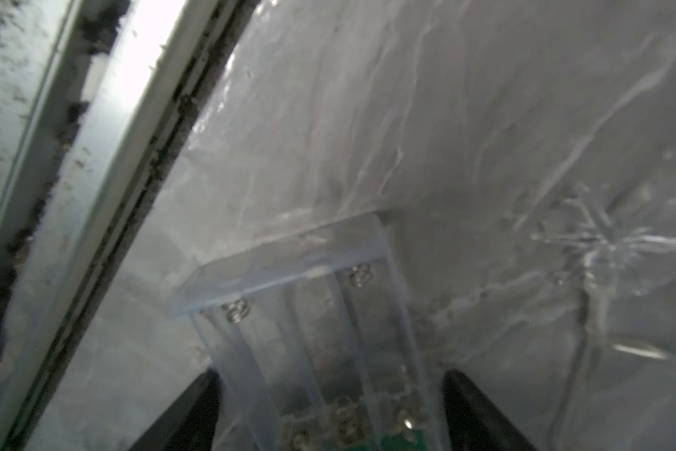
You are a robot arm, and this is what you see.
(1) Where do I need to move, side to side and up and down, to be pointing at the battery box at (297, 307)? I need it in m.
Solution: left: 0.008, then up: 0.027
